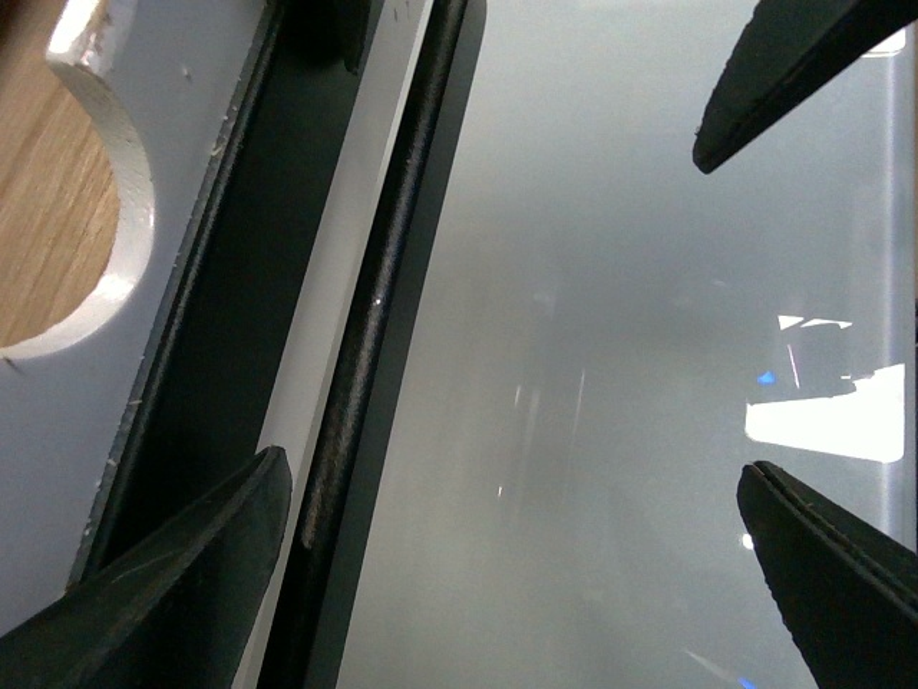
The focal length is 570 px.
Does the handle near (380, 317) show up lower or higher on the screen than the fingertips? higher
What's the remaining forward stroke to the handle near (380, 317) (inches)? 0.2 in
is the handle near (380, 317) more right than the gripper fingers no
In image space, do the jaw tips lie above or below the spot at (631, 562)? above
